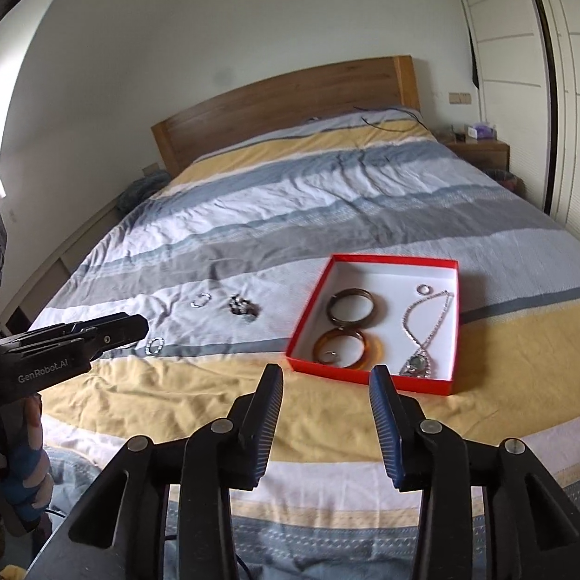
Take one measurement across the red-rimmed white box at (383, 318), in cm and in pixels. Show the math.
Actual size: about 21.6 cm
Endpoints: (304, 309), (457, 328)
Apparent size = sqrt((457 - 304)^2 + (328 - 309)^2) = 154 px
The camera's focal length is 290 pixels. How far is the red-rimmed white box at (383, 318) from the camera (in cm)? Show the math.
Depth = focal length * actual size / apparent size = 290 * 21.6 / 154 = 40.7 cm
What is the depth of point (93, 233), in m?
1.511
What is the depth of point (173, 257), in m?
0.715
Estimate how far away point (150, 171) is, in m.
1.827
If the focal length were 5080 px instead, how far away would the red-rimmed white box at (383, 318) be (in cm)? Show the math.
Depth = focal length * actual size / apparent size = 5080 * 21.6 / 154 = 712.5 cm
